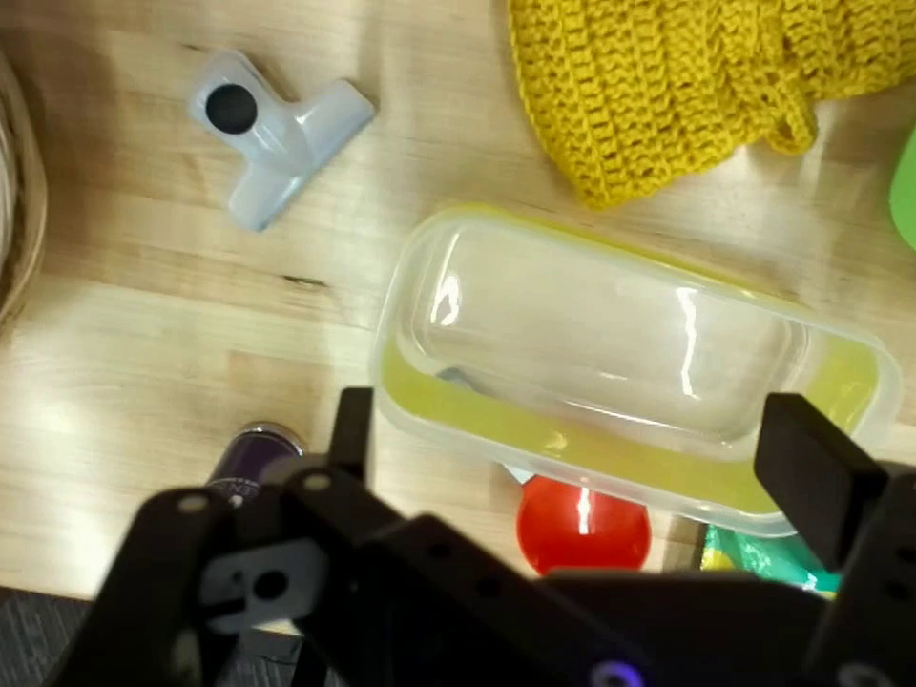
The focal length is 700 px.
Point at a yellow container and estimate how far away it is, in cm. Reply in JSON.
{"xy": [622, 358], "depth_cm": 38.7}
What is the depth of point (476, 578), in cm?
8.6
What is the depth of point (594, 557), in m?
0.389
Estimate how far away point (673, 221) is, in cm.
36.0
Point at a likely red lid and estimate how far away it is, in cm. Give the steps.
Location: (583, 528)
Edges: (516, 521), (651, 543)
Size in pixels = √((651 − 516)² + (543 − 521)²) = 137 px
Real size ≈ 7.4 cm
Depth = focal length × real size ÷ size in pixels = 700 × 7.4 ÷ 137 = 37.8 cm
